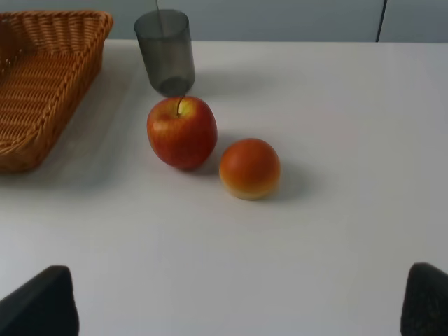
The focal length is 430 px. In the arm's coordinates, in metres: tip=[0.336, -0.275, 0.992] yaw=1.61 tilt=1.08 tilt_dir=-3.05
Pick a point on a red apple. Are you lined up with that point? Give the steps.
Red apple: at (181, 131)
Where the gripper would land if lowered straight down: below the image
Error right in the image ≈ -0.060 m
Error up in the image ≈ 0.265 m
Image right, in the arm's axes = (cos(yaw), sin(yaw)) = (cos(1.61), sin(1.61)) = (-0.039, 0.999)
Image up, in the arm's axes = (-sin(yaw), cos(yaw)) = (-0.999, -0.039)
Move = error right × image right + error up × image up = -0.060 × (-0.039, 0.999) + 0.265 × (-0.999, -0.039) = (-0.262, -0.070) m
Goal = tip + move = (0.336, -0.275) + (-0.262, -0.070) = (0.074, -0.345) m
Distance to move = √((-0.262)² + (-0.070)²) = 0.271 m
Lined up (within 0.02 m)? 0.271 ≥ 0.02, so no
